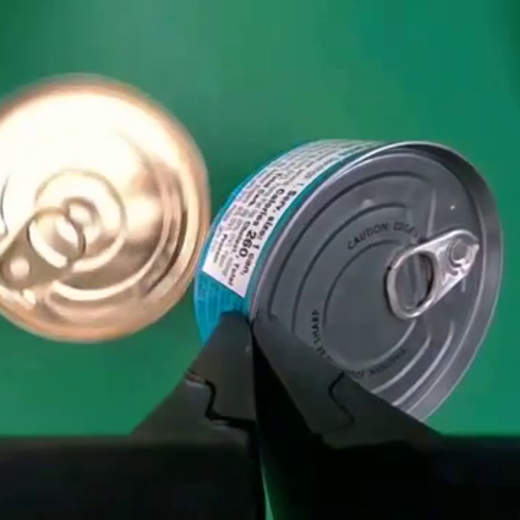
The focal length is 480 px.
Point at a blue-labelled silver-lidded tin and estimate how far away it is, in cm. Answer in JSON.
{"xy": [353, 247], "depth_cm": 12.2}
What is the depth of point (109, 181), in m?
0.16
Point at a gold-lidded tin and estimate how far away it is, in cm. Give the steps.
Position in the image: (80, 207)
Edge pixels: (39, 334), (115, 81)
Size in the image = sqrt((115 - 39)**2 + (334 - 81)**2) = 264 px
Actual size ~ 8.9 cm
Distance from the camera = focal length * actual size / size in the image = 480 * 8.9 / 264 = 16.2 cm
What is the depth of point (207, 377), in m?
0.07
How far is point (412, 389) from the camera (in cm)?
13.9
